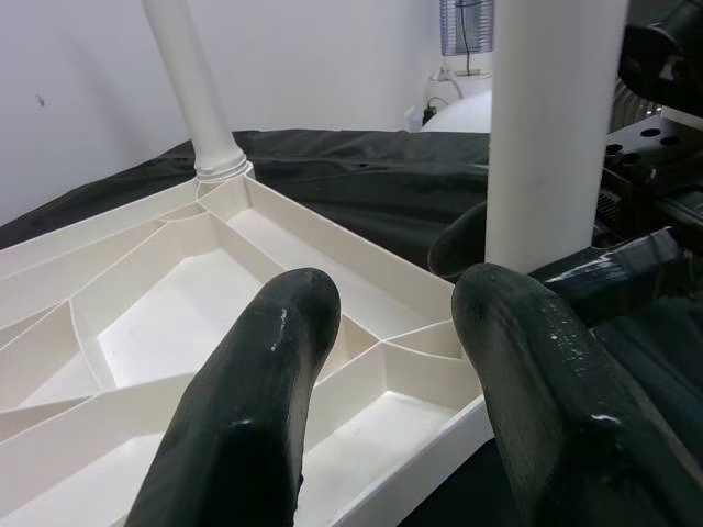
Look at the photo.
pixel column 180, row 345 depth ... 0.255 m
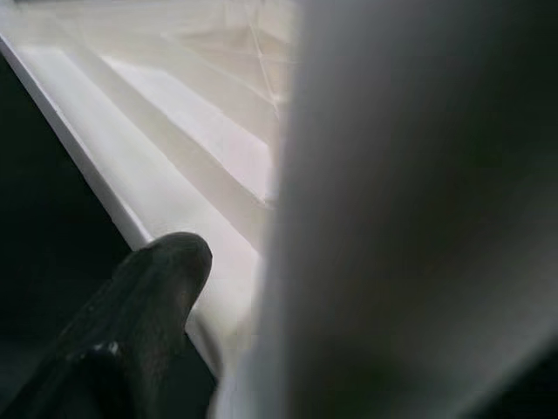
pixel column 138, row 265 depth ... 0.074 m
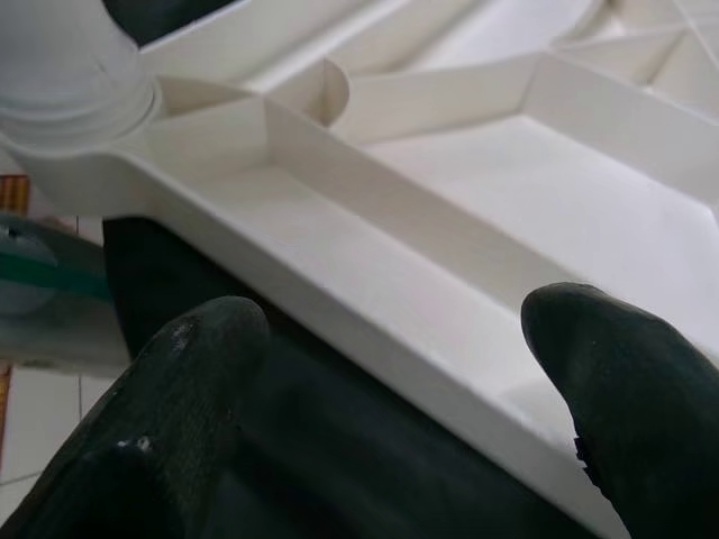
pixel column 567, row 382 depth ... 0.083 m
